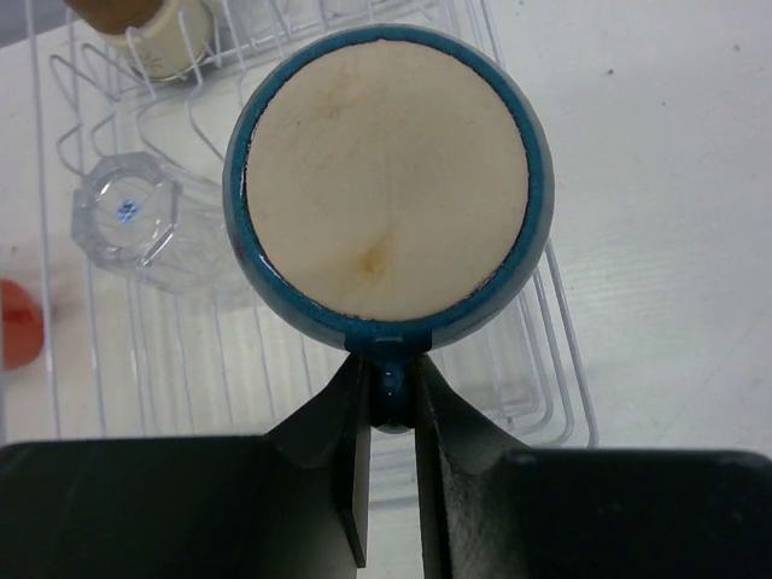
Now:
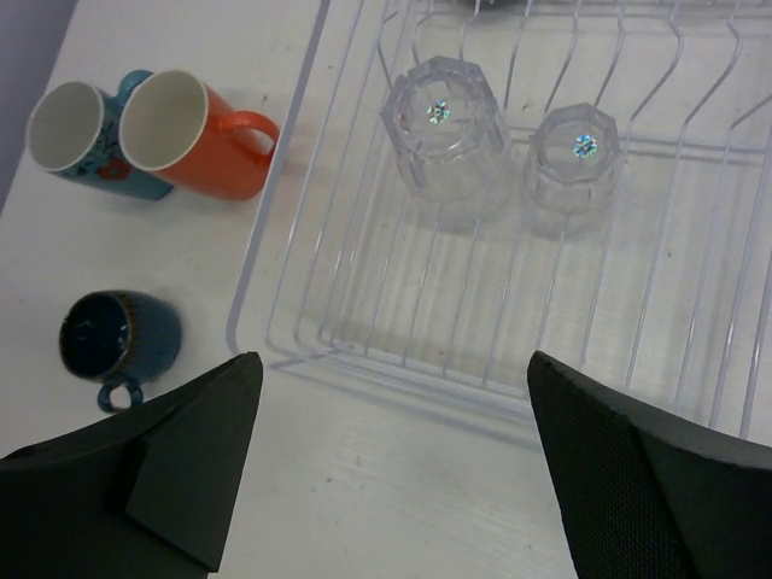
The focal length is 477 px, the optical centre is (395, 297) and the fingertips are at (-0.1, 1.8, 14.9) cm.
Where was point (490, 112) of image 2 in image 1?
[175, 192]
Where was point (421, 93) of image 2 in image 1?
[106, 198]
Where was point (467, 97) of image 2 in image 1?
[148, 185]
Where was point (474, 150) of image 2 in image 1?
[173, 235]
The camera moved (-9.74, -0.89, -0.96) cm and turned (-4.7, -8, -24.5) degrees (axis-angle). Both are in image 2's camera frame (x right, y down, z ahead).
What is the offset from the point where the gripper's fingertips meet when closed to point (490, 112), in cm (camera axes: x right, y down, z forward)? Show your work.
In image 1: (175, 192)
Lens distortion: small
Corrected for the turn = (175, 192) rotated by (4.7, 8, 24.5) degrees = (314, 90)
Shift in x = 314 - 490 = -176 px
Pixels from centre = 314 - 395 = -81 px
Depth = (focal length * move right - pixels from centre * move ahead) / shift = (477 * (-9.74) - (-81) * (-0.96)) / (-176) = (-4645.98 - 77.76) / (-176) = -4723.74 / (-176) = 26.8 cm
Right of the camera = (x - centre x) * depth / focal length = (490 - 395) * 26.8 / 477 = 5.3 cm
Down from the camera = (y - centre y) * depth / focal length = (112 - 297) * 26.8 / 477 = -10.4 cm
From the fingertips = (right, down, depth) - fingertips = (5.3, -10.4, 26.8) - (-0.1, 1.8, 14.9) = (5.4, -12.2, 11.9) cm
Is that point where the fingertips would close? no
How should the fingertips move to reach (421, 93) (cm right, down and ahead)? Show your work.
In image 1: (106, 198)
Lens distortion: small
Corrected for the turn = (106, 198) rotated by (4.7, 8, 24.5) degrees = (253, 71)
Shift in x = 253 - 421 = -168 px
Pixels from centre = 253 - 395 = -142 px
Depth = (focal length * move right - pixels from centre * move ahead) / shift = (477 * (-9.74) - (-142) * (-0.96)) / (-168) = (-4645.98 - 136.32) / (-168) = -4782.3 / (-168) = 28.5 cm
Right of the camera = (x - centre x) * depth / focal length = (421 - 395) * 28.5 / 477 = 1.6 cm
Down from the camera = (y - centre y) * depth / focal length = (93 - 297) * 28.5 / 477 = -12.2 cm
From the fingertips = (right, down, depth) - fingertips = (1.6, -12.2, 28.5) - (-0.1, 1.8, 14.9) = (1.7, -14.0, 13.6) cm
Is that point where the fingertips would close? no
